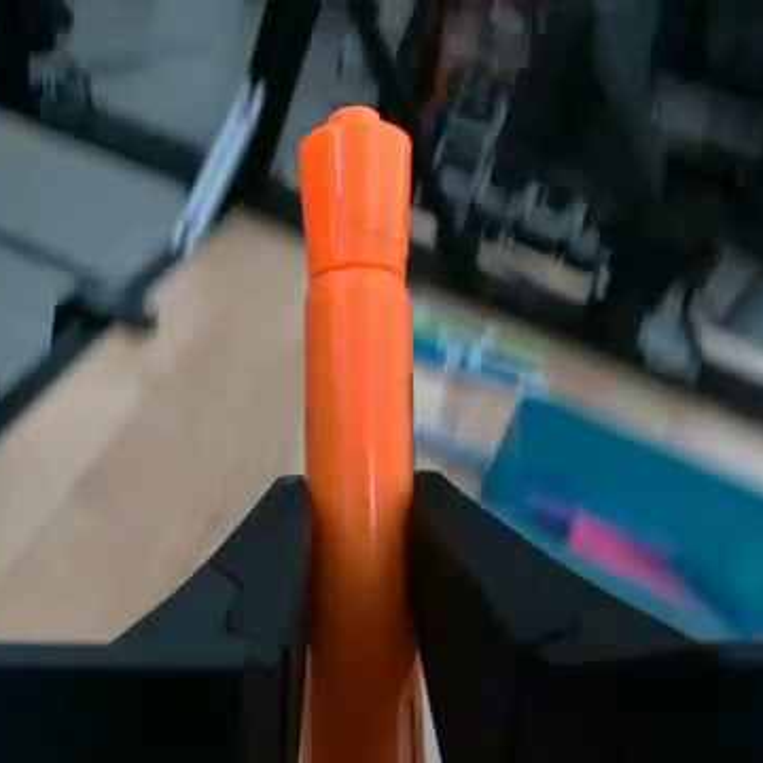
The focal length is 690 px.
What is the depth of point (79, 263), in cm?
203.3
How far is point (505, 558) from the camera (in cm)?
7.5
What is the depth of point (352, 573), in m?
0.088
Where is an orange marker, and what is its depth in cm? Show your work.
Location: (355, 151)
Edge pixels: (305, 435), (411, 434)
Apparent size = √((411 - 305)² + (435 - 434)²) = 106 px
Real size ≈ 1.5 cm
Depth = focal length · real size / apparent size = 690 · 1.5 / 106 = 9.8 cm
